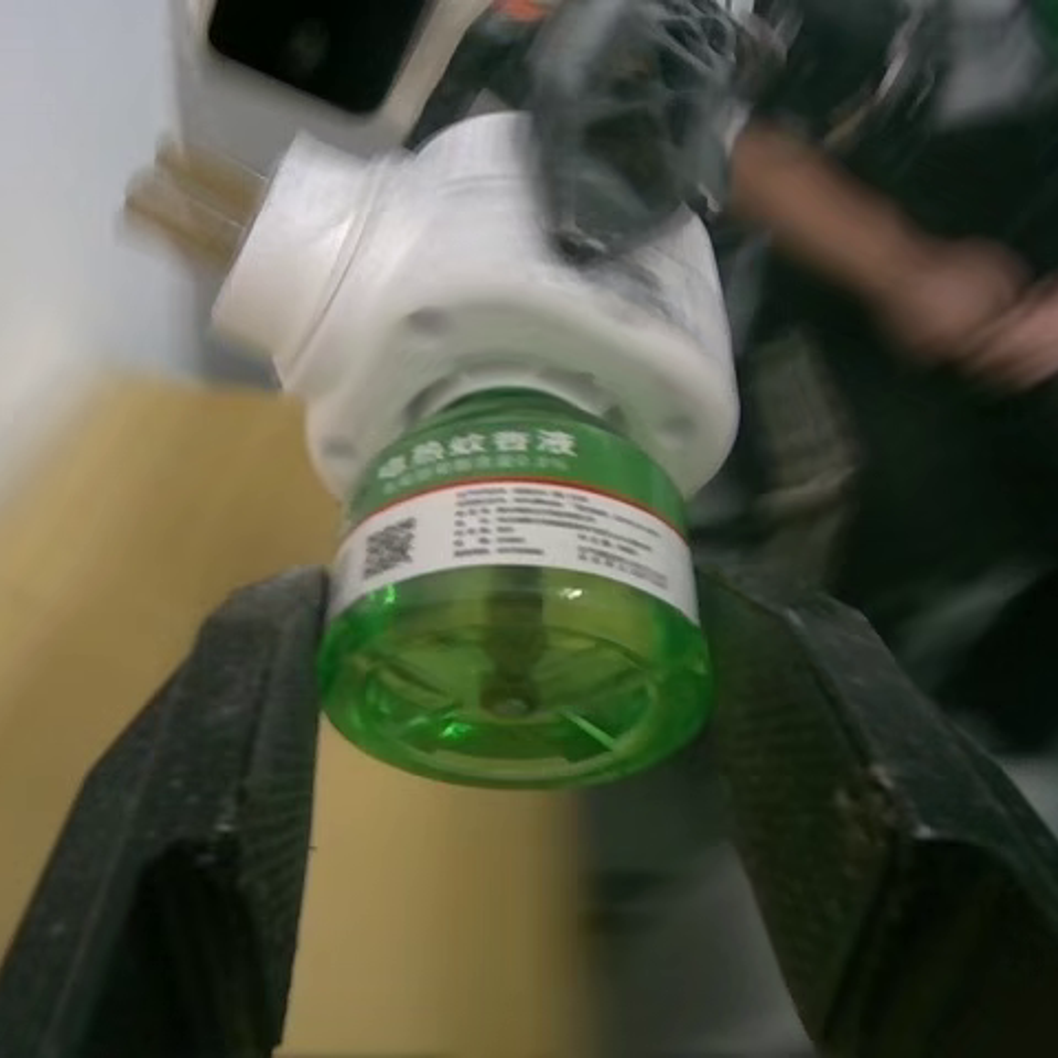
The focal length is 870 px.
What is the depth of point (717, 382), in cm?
10.1
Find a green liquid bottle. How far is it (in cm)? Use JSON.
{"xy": [516, 644], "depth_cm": 8.2}
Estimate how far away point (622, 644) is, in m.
0.081
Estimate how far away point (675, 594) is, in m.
0.086
